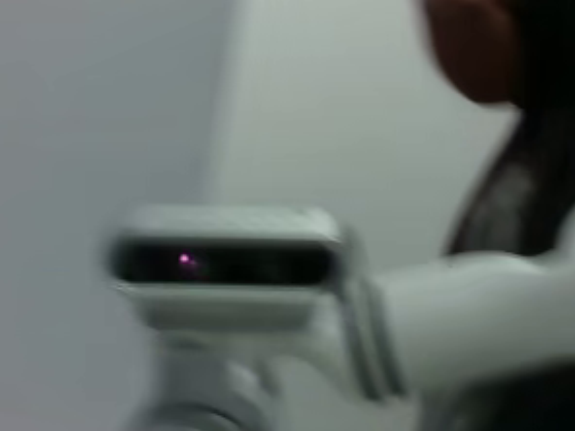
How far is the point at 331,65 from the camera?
1.639 meters

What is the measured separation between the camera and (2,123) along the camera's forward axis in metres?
0.830

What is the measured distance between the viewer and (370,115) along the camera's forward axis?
1.643 m

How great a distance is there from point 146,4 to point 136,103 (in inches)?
2.79

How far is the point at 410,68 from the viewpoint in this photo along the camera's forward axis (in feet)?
5.422

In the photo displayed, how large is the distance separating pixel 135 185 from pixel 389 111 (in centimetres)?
85.7

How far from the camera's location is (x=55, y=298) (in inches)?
32.75

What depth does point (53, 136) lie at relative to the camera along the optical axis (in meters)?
0.832

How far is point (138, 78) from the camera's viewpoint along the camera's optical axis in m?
0.835

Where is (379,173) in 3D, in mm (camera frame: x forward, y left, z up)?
(1643, -127, 58)

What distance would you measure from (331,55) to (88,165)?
85.0 cm

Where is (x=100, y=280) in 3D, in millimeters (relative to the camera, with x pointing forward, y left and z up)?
(834, 133, -47)

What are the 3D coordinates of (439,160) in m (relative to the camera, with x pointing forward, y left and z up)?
(1.654, -0.209, 0.077)

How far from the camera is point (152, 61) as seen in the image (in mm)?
836

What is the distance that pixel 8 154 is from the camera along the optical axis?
2.725 feet
